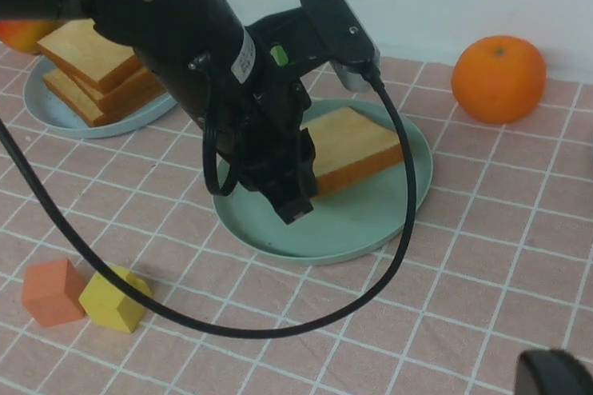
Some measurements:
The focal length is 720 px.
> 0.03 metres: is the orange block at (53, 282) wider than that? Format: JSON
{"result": true}
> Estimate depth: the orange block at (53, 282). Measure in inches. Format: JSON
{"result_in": 21.9}
